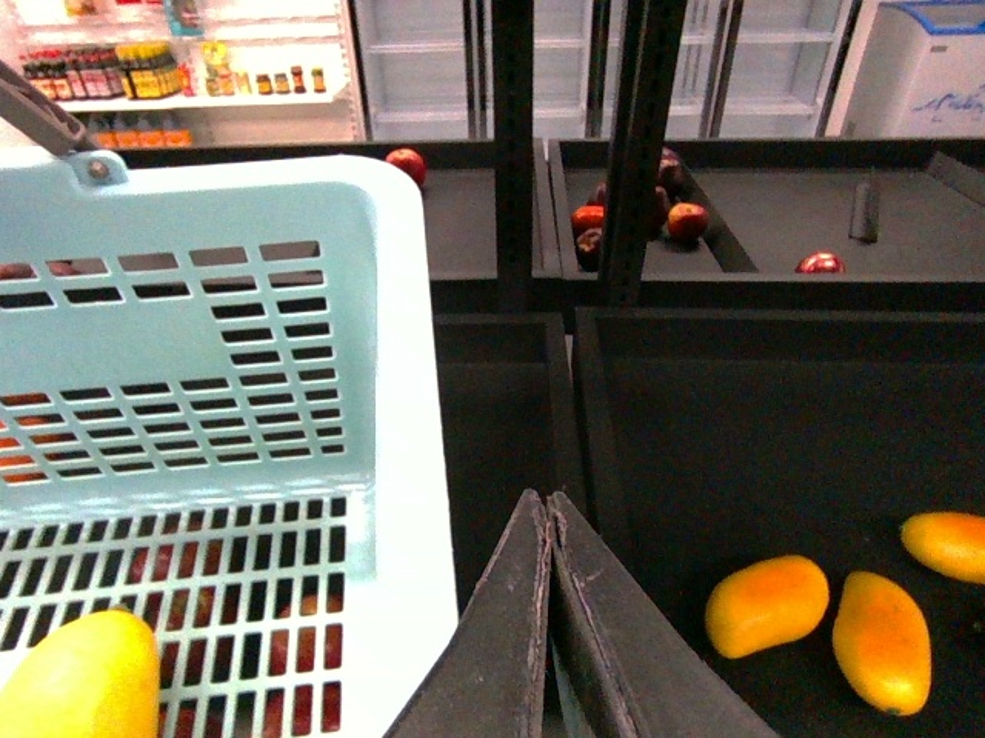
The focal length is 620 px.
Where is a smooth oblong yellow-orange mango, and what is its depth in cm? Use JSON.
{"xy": [771, 603], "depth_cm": 50.0}
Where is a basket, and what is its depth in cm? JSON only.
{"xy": [220, 391], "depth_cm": 32.2}
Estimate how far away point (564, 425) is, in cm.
69.2
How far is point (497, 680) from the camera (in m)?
0.062
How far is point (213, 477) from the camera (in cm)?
36.6
